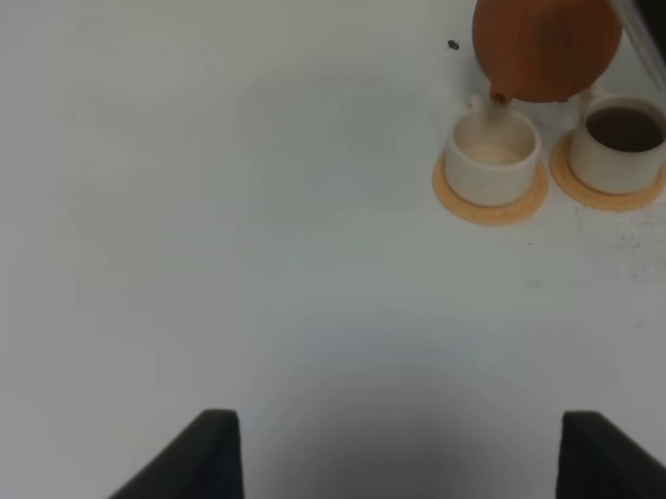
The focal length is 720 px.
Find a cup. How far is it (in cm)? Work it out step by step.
Location: (494, 145)
Edges: (446, 145), (536, 167)
Size in pixels = √((536 - 446)² + (167 - 145)²) = 93 px
Real size ≈ 5.4 cm
Distance from the camera = focal length × real size / size in pixels = 720 × 5.4 / 93 = 41.8 cm
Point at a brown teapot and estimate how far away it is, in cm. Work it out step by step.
Location: (547, 30)
Edges: (473, 37), (620, 37)
Size in pixels = 620 - 473 = 147 px
Real size ≈ 7.7 cm
Distance from the camera = focal length × real size / size in pixels = 720 × 7.7 / 147 = 37.7 cm
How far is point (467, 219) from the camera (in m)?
0.442
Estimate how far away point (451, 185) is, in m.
0.444
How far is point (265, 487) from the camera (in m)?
0.343
